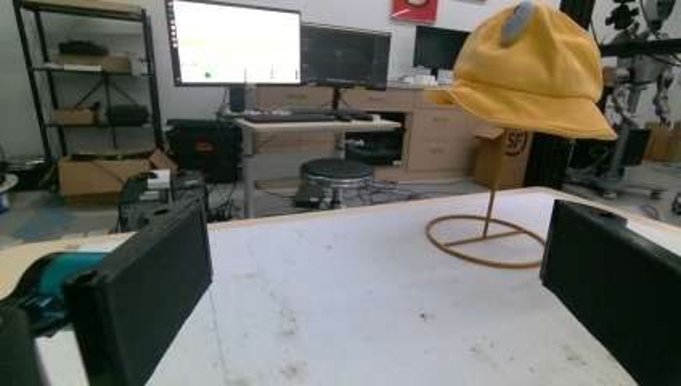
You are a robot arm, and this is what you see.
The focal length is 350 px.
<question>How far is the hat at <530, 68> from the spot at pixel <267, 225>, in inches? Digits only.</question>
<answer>14.2</answer>
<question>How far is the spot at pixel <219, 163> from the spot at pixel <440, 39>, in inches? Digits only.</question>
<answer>91.0</answer>
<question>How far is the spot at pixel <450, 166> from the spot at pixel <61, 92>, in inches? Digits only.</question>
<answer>126.8</answer>
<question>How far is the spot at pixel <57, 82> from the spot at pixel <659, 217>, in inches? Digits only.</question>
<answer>180.0</answer>
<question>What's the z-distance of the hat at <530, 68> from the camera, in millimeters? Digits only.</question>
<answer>342</answer>
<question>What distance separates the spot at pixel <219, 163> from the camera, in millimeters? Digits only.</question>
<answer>2679</answer>
